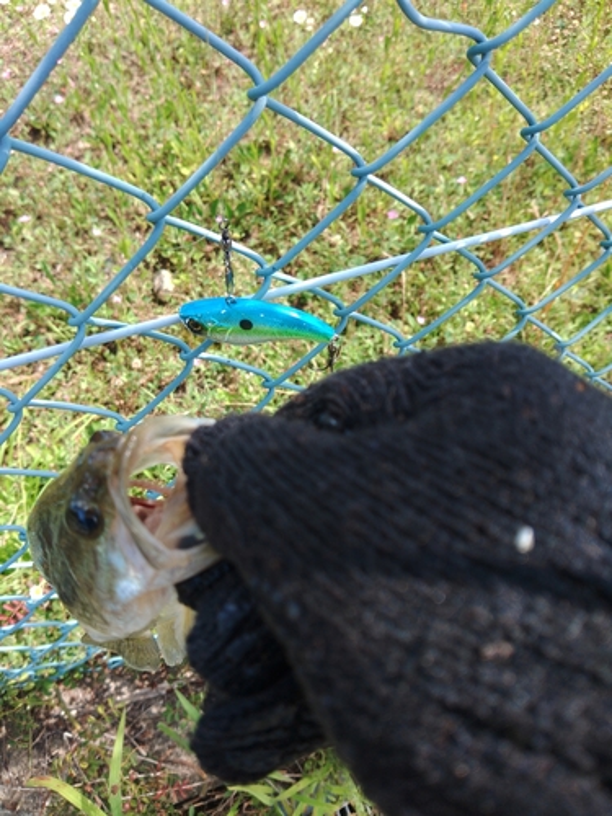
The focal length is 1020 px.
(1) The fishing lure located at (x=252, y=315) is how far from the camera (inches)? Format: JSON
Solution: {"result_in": 16.0}
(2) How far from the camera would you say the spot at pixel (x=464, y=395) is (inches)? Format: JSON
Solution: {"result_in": 12.6}
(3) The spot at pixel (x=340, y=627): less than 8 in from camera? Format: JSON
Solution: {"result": false}
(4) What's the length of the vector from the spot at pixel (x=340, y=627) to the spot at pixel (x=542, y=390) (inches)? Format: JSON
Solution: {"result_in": 3.8}
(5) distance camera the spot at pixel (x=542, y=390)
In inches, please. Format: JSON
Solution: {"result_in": 12.5}
